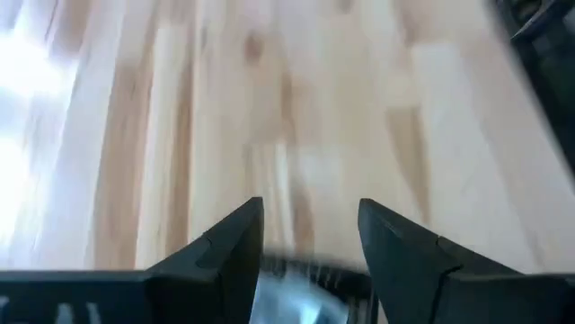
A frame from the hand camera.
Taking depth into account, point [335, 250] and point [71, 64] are 13.2 in apart.
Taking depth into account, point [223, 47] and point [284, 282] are 9.5 in apart.
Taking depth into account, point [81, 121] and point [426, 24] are 14.2 in apart.
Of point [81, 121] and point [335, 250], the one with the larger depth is point [81, 121].
